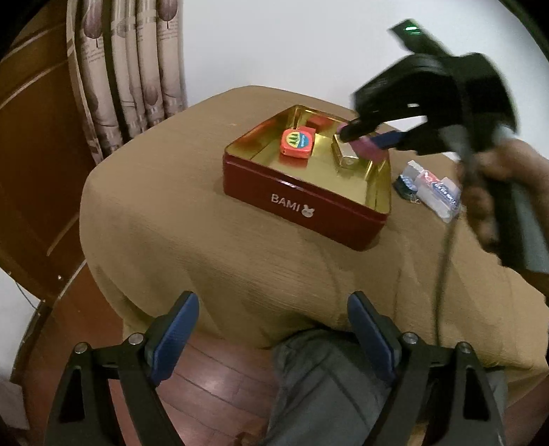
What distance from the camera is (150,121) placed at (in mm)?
652

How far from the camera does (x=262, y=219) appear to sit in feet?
0.708

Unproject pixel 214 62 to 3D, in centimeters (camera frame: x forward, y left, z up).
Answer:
(58.1, 20.5, 56.0)

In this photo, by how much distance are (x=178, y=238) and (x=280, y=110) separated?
373 millimetres

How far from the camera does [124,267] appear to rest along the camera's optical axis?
269 millimetres

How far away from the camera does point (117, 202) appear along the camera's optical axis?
0.213 metres

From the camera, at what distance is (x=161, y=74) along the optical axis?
0.572 metres

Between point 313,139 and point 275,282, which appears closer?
point 275,282

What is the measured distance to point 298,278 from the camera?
0.179 m

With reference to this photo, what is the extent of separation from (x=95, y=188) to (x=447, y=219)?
51.8 cm

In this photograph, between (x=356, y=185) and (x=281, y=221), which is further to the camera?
(x=356, y=185)

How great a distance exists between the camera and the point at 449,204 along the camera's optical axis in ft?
0.805

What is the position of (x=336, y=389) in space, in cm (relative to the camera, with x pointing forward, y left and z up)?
(16.0, -6.2, -16.1)

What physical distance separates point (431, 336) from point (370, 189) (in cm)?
20.2

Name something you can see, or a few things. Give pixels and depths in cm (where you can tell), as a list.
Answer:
- silver bar (345, 152): 30.2 cm
- red tin marked BAMI (296, 203): 19.7 cm
- orange tape measure (297, 141): 29.7 cm
- magenta block (368, 147)

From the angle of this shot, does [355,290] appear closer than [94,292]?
Yes

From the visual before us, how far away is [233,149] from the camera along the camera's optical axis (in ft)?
0.720

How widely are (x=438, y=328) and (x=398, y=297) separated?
0.062m
